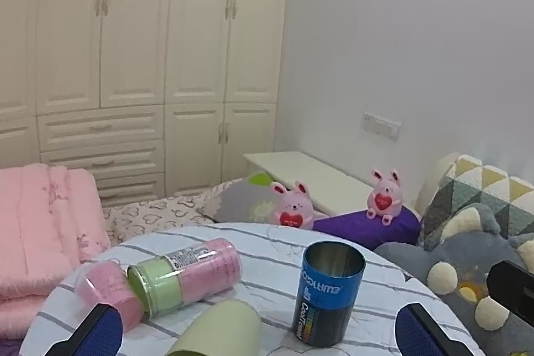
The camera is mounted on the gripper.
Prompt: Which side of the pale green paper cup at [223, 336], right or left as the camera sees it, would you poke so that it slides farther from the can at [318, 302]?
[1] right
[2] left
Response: 1

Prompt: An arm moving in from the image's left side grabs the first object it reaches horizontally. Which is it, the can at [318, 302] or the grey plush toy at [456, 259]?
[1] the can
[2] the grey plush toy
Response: 1

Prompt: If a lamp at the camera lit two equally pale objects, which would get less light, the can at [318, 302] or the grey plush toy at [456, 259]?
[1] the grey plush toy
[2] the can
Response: 1

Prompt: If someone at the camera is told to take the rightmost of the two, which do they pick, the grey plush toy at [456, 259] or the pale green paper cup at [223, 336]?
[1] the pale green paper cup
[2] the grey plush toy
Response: 2

